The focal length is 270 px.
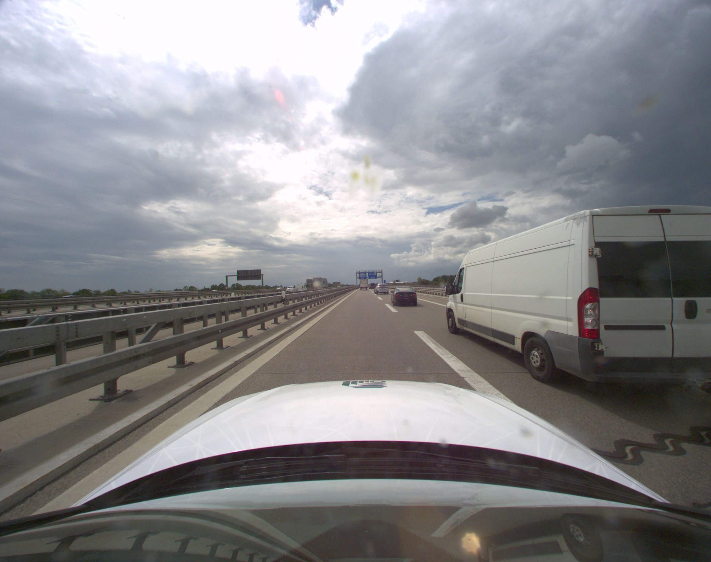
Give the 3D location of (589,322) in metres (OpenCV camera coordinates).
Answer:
(2.68, 0.50, 3.11)

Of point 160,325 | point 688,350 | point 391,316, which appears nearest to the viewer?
point 688,350

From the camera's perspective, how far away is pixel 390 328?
353 inches

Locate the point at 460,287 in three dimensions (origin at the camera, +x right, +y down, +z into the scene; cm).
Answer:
(269, 23, 718)

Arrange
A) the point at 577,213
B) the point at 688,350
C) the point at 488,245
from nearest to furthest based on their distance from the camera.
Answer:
the point at 688,350, the point at 577,213, the point at 488,245

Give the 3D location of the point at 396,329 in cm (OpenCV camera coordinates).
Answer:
(120, 164, 881)

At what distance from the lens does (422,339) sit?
718 cm

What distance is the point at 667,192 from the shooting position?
2.75m

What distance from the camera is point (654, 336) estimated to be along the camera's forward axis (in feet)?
8.52

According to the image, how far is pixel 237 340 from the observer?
23.2 feet

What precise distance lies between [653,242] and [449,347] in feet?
13.8

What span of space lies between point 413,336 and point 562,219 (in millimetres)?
4856

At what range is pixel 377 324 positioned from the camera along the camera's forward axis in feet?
32.6

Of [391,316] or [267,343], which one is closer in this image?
[267,343]

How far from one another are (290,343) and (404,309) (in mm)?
9566

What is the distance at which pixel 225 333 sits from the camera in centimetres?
567

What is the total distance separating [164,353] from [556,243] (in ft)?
19.3

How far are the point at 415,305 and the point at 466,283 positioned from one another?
11.4m

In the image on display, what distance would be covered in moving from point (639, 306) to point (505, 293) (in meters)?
2.37

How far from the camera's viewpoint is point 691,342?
2.64 m

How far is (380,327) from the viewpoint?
30.2 feet

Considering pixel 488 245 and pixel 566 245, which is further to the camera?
pixel 488 245
